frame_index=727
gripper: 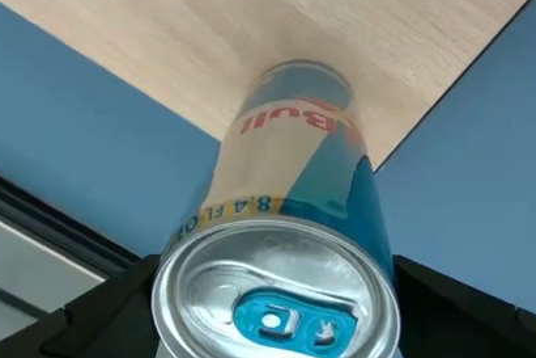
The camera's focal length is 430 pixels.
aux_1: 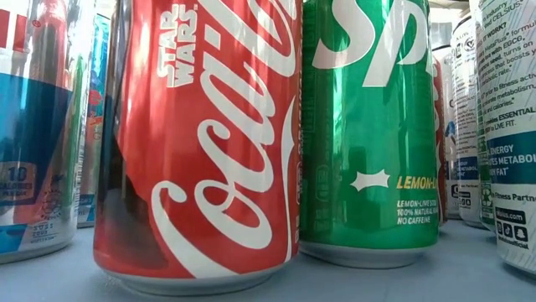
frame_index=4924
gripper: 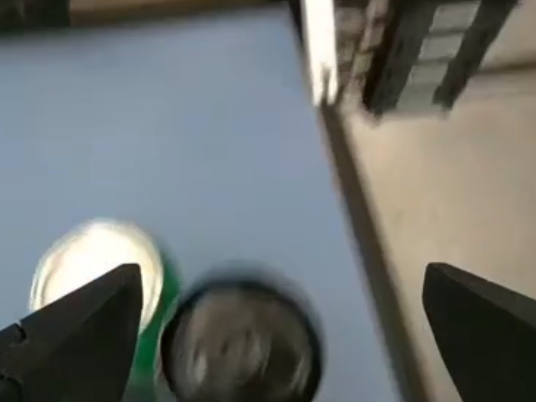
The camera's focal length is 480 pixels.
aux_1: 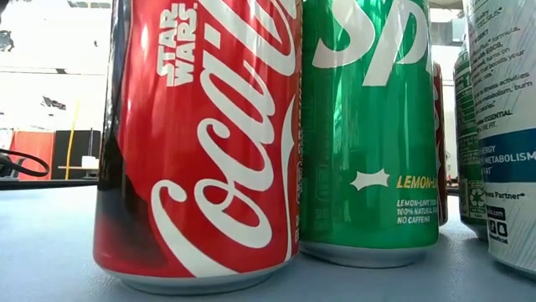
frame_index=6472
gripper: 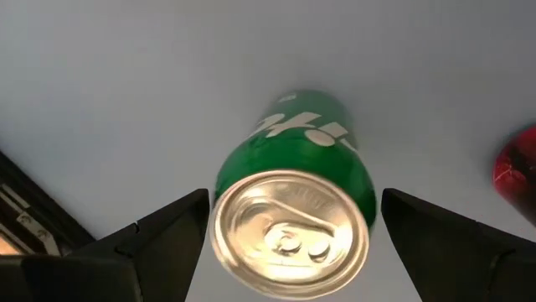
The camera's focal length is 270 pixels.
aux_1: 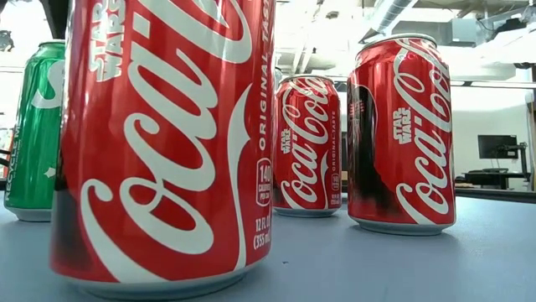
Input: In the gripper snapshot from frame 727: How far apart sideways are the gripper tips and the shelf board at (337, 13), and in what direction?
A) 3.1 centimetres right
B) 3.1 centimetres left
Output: A) 3.1 centimetres right
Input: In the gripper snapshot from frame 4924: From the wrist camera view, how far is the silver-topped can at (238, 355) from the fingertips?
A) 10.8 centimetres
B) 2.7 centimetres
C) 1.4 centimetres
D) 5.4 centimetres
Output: D) 5.4 centimetres
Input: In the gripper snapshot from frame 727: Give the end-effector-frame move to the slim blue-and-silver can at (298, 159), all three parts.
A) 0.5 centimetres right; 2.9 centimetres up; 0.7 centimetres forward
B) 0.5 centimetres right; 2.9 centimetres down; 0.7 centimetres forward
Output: A) 0.5 centimetres right; 2.9 centimetres up; 0.7 centimetres forward
